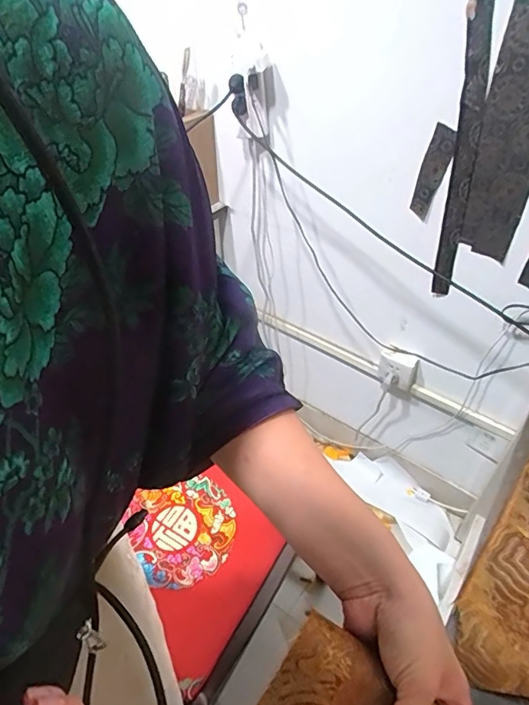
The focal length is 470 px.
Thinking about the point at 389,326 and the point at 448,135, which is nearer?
the point at 448,135

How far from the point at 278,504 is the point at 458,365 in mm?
882

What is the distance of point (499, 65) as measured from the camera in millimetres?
773

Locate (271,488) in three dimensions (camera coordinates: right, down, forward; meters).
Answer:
(0.005, 0.106, 0.365)

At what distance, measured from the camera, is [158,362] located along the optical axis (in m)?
0.296

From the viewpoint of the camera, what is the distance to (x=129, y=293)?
25.2 centimetres

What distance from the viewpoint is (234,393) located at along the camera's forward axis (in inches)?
15.32

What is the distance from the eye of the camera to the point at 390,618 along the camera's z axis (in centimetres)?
30.4

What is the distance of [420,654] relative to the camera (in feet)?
0.946

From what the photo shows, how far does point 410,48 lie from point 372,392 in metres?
0.826

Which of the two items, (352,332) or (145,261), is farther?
(352,332)

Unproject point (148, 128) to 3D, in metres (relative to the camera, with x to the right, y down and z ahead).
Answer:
(-0.054, -0.104, 0.218)

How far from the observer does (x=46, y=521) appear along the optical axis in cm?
22.6

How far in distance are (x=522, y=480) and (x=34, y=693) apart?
23.37 inches

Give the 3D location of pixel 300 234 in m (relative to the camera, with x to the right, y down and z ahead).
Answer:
(0.091, -0.302, 1.199)

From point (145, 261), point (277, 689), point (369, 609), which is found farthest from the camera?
point (369, 609)

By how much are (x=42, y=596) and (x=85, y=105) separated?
0.232 metres

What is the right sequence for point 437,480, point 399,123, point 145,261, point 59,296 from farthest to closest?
point 437,480 > point 399,123 > point 145,261 > point 59,296

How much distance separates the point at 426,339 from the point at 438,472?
0.447 m

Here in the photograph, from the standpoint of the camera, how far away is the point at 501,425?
1111mm

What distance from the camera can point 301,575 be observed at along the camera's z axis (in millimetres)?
1295

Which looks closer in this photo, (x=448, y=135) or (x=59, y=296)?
(x=59, y=296)

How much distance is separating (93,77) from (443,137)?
2.769 feet
